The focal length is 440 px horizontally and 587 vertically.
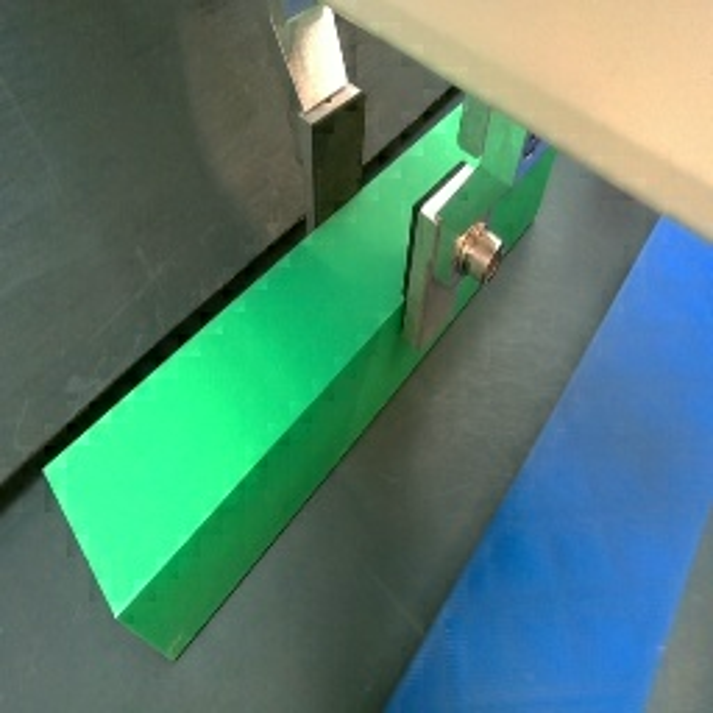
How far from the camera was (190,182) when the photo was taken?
16.7 centimetres

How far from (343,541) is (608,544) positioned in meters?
0.072

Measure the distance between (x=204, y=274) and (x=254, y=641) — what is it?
0.334 ft

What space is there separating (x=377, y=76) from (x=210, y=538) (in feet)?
0.610

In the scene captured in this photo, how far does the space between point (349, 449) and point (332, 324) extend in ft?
0.133

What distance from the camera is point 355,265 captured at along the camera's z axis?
136 millimetres

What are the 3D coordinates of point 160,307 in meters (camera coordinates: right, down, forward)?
(-0.070, -0.014, 0.161)

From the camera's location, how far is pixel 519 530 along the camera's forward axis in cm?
9.8

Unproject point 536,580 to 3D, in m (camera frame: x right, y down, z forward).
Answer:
(0.040, 0.036, 0.093)

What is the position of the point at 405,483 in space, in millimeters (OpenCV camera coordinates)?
(19, 31, 145)

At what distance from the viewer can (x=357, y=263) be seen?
13.6 centimetres

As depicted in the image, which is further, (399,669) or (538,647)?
(399,669)

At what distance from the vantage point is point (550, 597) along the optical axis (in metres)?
0.091

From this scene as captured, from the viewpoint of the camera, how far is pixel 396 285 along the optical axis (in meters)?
0.132

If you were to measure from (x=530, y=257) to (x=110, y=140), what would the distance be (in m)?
0.172

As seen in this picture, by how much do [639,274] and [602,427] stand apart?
4.9cm

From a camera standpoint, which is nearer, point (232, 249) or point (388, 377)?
point (388, 377)

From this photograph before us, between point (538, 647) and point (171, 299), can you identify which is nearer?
point (538, 647)

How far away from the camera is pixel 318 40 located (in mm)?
124

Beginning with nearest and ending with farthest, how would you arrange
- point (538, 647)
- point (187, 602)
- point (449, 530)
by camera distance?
point (538, 647) → point (187, 602) → point (449, 530)

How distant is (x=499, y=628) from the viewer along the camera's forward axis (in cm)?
8.9

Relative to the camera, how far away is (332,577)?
13.1cm

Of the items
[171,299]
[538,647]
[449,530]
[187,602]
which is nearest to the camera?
[538,647]
